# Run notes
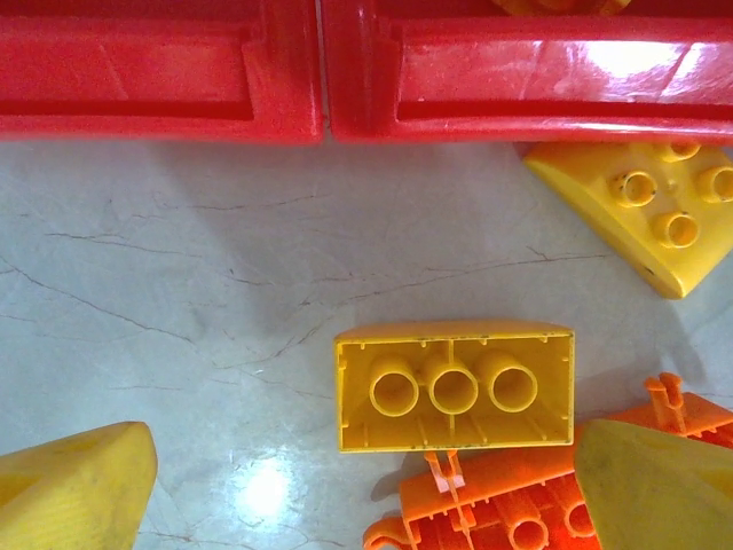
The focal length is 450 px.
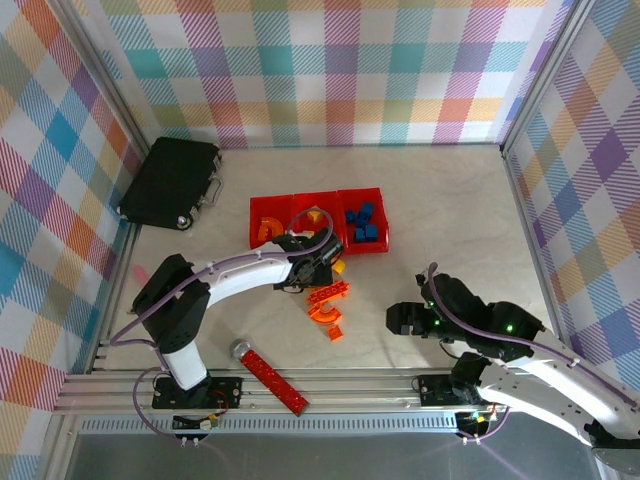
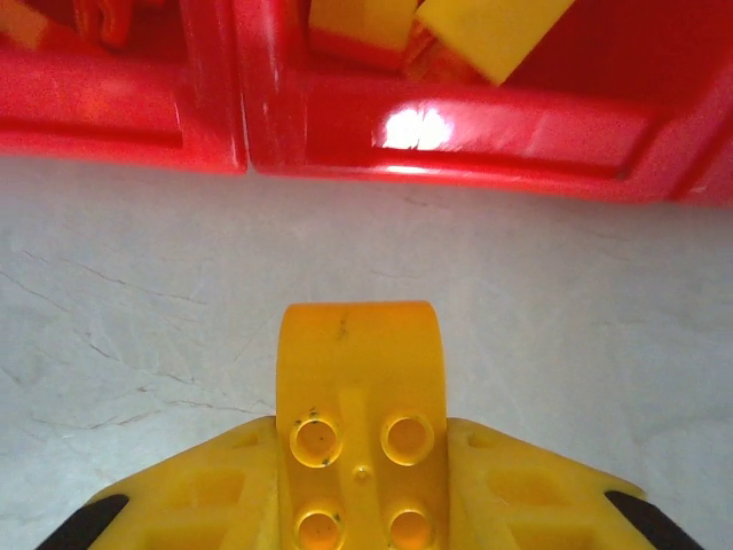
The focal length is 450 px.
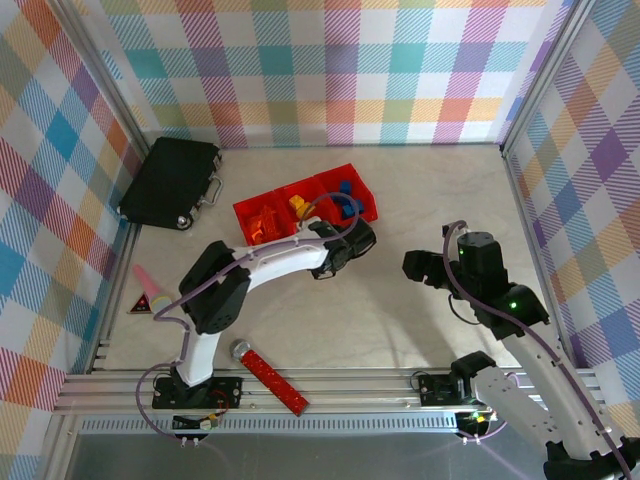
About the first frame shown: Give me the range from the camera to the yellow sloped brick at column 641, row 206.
0.120 m
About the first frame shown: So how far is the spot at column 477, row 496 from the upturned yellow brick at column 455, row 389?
0.030 m
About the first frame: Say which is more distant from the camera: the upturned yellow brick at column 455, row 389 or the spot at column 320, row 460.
The spot at column 320, row 460
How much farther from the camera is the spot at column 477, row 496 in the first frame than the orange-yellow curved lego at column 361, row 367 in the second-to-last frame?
0.040 m
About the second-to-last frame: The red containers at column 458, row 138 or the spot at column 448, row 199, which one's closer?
The red containers at column 458, row 138
